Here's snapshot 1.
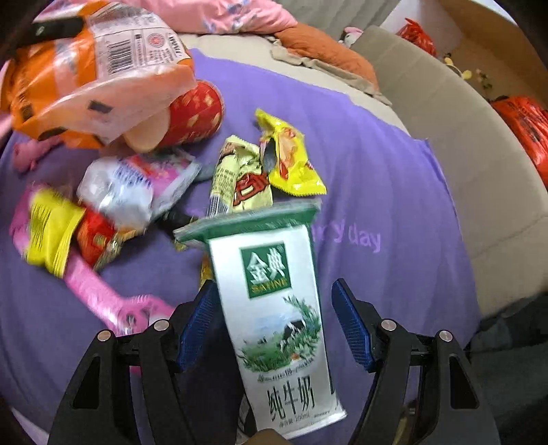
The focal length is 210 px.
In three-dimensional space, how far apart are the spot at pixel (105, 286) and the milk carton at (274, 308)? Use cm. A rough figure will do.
11 cm
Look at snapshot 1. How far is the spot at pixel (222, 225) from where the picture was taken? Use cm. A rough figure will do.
10 cm
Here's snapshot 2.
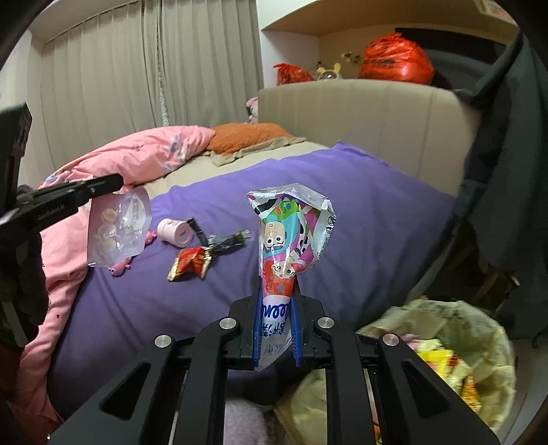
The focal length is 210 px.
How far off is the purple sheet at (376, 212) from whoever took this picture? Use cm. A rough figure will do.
41 cm
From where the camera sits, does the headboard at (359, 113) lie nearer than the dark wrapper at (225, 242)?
Nope
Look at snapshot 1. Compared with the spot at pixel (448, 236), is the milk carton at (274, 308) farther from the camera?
Nope
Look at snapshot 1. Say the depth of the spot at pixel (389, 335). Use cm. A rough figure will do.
6 cm
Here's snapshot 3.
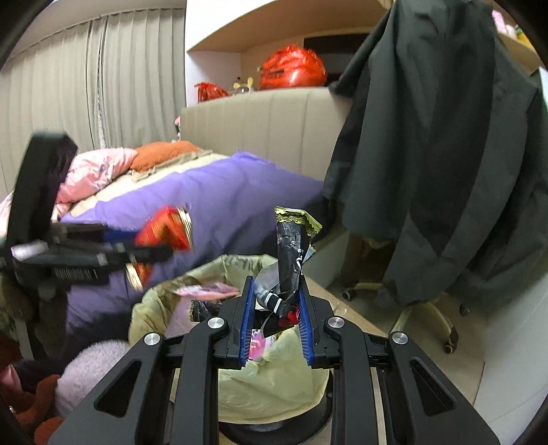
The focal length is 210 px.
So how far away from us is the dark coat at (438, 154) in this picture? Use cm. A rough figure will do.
26 cm
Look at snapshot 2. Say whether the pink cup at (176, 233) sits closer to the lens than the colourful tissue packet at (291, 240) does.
Nope
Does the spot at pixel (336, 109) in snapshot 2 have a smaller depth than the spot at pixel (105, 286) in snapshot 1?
Nope
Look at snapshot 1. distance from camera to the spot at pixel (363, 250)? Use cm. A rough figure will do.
22 cm
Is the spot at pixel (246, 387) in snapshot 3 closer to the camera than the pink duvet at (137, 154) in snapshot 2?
Yep
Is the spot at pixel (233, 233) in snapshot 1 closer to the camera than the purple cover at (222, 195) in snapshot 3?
Yep
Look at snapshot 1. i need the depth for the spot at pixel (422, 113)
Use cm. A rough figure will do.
53 cm
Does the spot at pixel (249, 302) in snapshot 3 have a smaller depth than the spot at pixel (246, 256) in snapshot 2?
Yep
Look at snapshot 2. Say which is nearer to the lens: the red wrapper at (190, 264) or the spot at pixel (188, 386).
The spot at pixel (188, 386)
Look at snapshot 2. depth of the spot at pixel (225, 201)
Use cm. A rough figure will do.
53 cm
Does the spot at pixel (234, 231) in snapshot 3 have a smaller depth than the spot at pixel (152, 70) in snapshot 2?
Yep
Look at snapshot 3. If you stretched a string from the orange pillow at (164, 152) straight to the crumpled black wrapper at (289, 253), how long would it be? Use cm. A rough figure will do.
113 cm
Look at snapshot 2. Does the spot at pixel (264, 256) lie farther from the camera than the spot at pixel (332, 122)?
Nope
